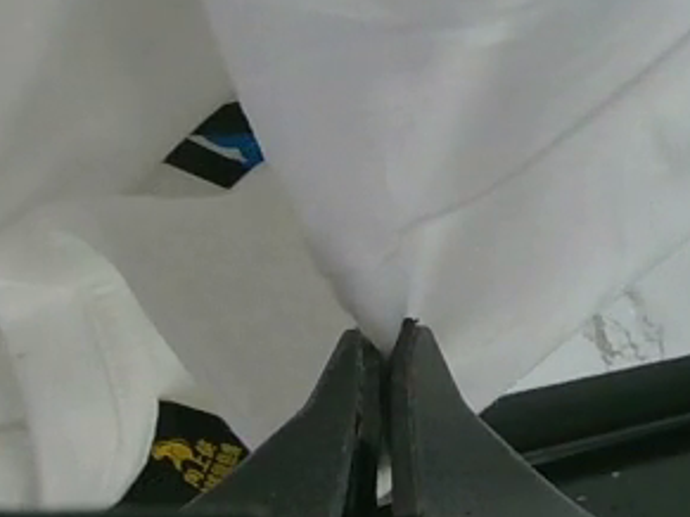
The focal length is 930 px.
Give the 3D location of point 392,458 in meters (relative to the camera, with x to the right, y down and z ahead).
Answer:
(0.005, 0.020, 0.094)

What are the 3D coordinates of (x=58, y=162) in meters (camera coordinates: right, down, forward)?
(-0.073, -0.025, 0.240)

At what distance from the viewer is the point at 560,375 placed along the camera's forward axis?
30.8cm

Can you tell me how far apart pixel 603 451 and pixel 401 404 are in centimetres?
24.1

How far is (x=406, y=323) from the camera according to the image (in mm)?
143

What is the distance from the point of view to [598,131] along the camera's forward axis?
0.253 meters

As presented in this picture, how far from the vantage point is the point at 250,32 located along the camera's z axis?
0.234m

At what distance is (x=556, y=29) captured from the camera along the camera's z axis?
250 mm

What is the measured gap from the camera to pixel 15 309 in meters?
0.247

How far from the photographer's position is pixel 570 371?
12.15 inches

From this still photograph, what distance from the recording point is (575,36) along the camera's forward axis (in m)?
0.252

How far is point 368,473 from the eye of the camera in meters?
0.092

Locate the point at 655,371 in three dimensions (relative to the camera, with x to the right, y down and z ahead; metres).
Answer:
(0.109, 0.039, 0.321)
